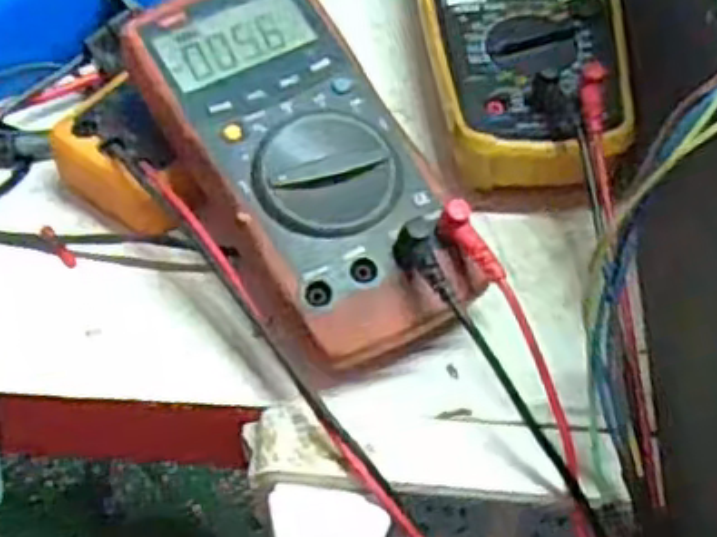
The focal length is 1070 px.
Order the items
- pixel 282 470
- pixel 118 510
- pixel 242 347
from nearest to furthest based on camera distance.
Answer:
pixel 282 470
pixel 242 347
pixel 118 510

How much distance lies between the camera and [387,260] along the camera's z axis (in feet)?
1.290

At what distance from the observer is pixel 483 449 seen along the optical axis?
0.386 meters

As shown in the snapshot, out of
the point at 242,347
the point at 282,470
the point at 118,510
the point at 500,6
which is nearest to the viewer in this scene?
the point at 282,470

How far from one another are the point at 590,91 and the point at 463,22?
76mm

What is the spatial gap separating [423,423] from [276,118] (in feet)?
0.423

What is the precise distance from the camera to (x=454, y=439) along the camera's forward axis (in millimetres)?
389

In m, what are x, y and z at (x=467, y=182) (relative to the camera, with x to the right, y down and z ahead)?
(0.046, -0.037, 0.456)

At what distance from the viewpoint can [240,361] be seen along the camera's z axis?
0.413m

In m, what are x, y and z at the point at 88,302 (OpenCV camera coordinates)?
(-0.110, 0.014, 0.433)

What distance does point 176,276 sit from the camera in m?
0.442

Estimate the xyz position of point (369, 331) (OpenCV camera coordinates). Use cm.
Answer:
(0.4, 2.3, 38.7)

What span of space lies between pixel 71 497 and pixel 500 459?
0.408 m

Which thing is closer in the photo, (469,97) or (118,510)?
(469,97)

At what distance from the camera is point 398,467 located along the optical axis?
14.97 inches

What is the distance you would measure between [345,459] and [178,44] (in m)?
0.179

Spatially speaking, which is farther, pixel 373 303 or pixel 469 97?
pixel 469 97

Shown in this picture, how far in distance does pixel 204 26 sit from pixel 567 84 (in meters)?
0.148

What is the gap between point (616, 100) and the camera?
0.443 m

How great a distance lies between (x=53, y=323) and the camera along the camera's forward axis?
1.394ft

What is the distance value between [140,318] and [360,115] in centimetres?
11.9

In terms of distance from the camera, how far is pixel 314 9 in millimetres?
444

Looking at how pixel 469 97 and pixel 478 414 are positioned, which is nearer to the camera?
pixel 478 414
